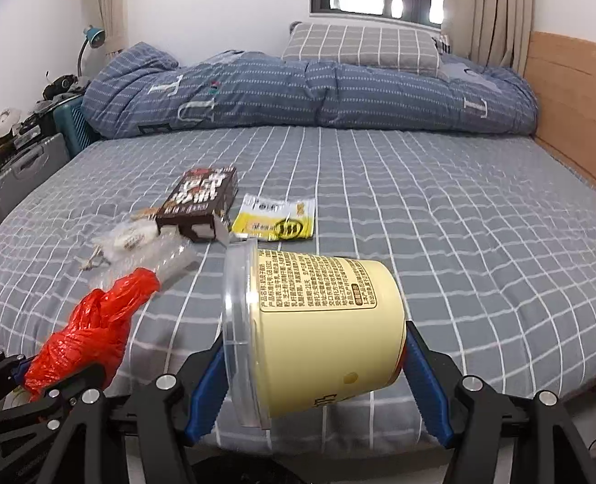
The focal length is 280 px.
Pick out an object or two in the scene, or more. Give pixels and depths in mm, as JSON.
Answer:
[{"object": "pale yellow yogurt tub", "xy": [320, 325], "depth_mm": 92}]

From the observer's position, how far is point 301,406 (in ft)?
0.306

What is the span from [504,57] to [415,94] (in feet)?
2.596

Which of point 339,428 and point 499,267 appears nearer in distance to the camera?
point 339,428

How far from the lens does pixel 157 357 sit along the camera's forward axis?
0.230 metres

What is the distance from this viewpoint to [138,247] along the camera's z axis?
1.089 feet

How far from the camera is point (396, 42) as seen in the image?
83.2cm

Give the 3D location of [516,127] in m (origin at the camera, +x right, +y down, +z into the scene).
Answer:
(0.897, -0.502, 0.838)

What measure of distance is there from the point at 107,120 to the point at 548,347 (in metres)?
1.420

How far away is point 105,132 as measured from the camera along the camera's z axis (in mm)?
928

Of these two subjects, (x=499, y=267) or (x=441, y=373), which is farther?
(x=499, y=267)

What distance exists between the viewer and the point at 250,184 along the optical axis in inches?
20.01

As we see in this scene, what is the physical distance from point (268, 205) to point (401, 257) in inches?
8.02

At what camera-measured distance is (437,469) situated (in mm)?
439

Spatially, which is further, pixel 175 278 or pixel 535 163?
pixel 535 163

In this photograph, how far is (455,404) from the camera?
0.059 m

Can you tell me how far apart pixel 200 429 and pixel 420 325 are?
0.247 m

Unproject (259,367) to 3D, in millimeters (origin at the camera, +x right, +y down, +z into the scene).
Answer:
(-13, 39, 82)
